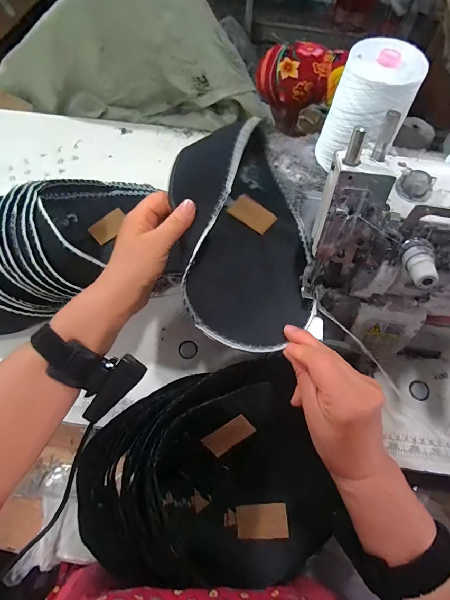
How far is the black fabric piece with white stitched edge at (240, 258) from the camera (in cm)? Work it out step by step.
Opposite edges: (225, 125), (263, 352)
Physical size ≈ 23.9 cm
Apparent size = √((263 - 225)² + (352 - 125)²) = 230 px
Focal length ≈ 330 px
Depth = focal length · physical size / apparent size = 330 · 23.9 / 230 = 34.3 cm
